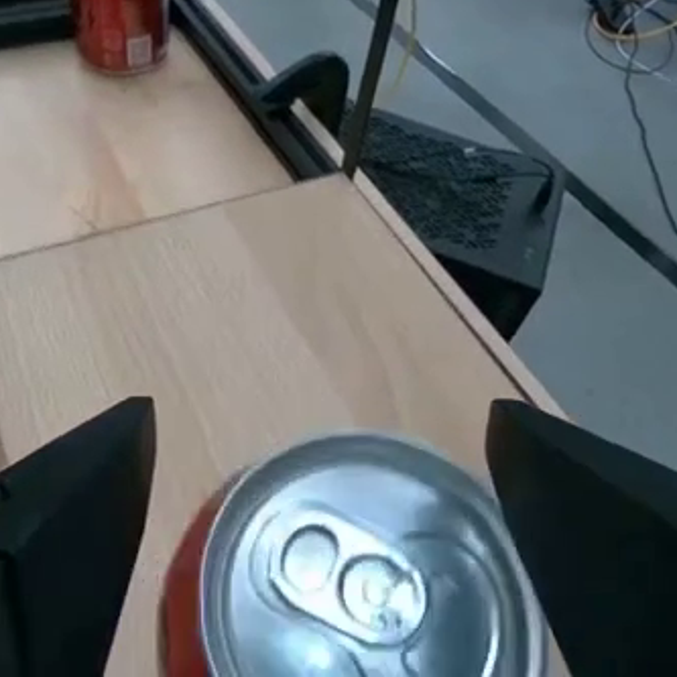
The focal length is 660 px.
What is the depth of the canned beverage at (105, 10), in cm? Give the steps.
Real size: about 6.1 cm
Opposite edges: (72, 10), (165, 10)
Size in pixels = 165 - 72 = 93 px
Distance from the camera = focal length * real size / size in pixels = 660 * 6.1 / 93 = 43.3 cm
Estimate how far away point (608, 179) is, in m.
1.864
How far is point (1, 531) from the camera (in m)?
0.062
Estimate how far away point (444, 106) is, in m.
2.002
